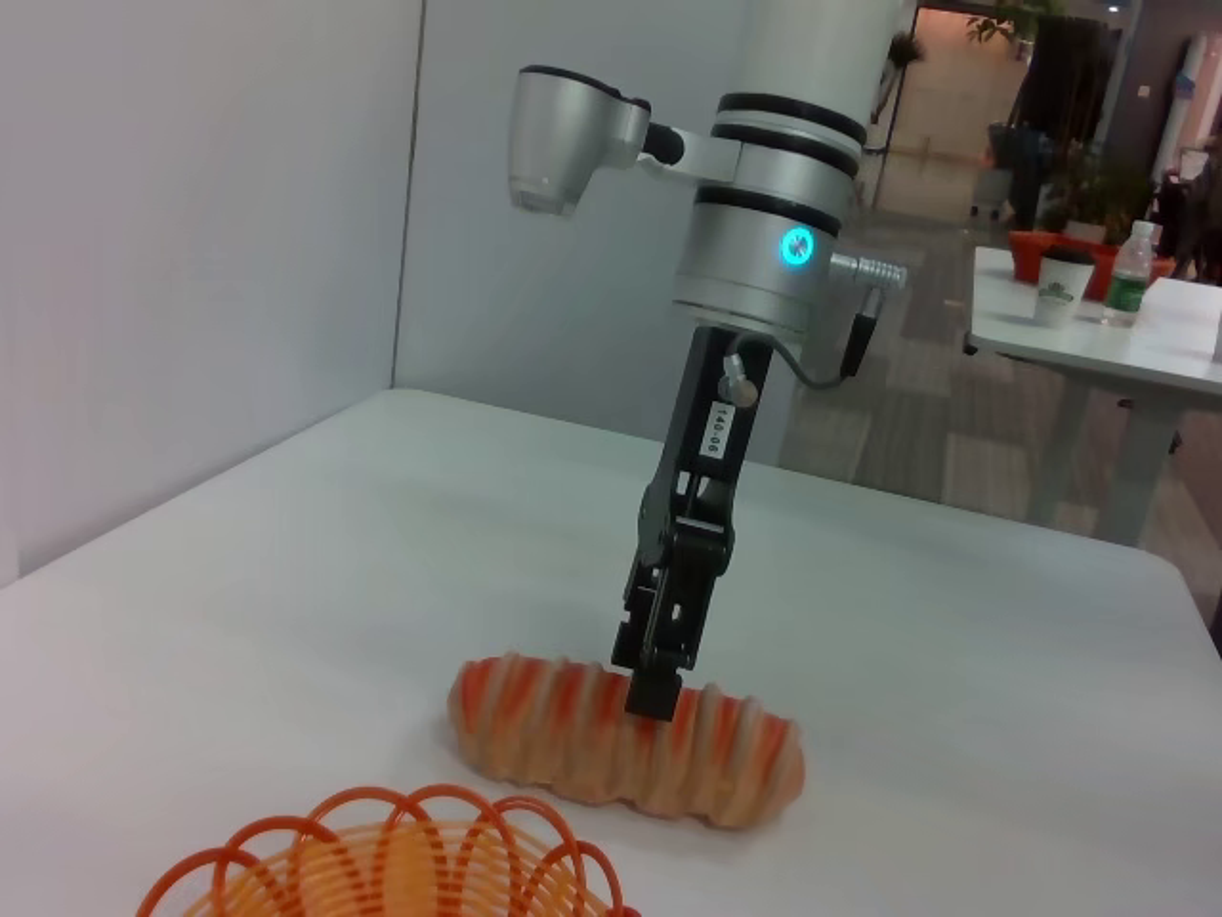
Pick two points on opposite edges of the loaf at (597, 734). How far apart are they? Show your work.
Physical span ≈ 13.7 cm
Opposite edges: (449, 707), (802, 773)
Span in the image = √((802 − 449)² + (773 − 707)²) = 359 px
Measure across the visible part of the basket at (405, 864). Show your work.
Physical span ≈ 11.2 cm
Opposite edges: (203, 851), (600, 851)
Span in the image = 600 − 203 = 397 px
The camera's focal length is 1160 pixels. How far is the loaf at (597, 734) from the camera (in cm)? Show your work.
Depth = focal length × physical span / span in the image = 1160 × 13.7 / 359 = 44.3 cm
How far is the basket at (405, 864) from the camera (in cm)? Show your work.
Depth = focal length × physical span / span in the image = 1160 × 11.2 / 397 = 32.7 cm
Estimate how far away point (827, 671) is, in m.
0.565
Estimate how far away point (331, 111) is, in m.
0.716
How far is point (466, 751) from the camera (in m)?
0.454
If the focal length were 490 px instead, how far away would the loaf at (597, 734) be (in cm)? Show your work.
Depth = focal length × physical span / span in the image = 490 × 13.7 / 359 = 18.7 cm
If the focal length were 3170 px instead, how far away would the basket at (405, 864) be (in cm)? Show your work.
Depth = focal length × physical span / span in the image = 3170 × 11.2 / 397 = 89.4 cm
